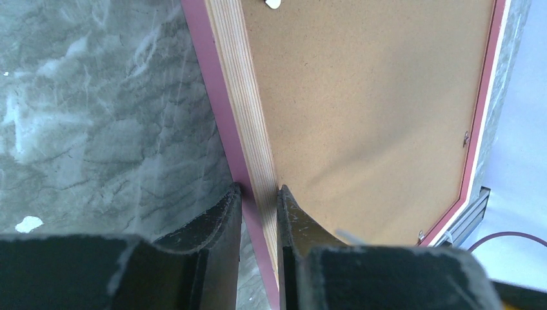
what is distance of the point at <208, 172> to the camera ~5.5 in
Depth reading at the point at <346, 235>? ~8.9 in
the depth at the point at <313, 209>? ~7.4 in
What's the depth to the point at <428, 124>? ~10.4 in
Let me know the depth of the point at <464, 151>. ~14.0 in
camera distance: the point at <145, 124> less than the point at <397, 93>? yes
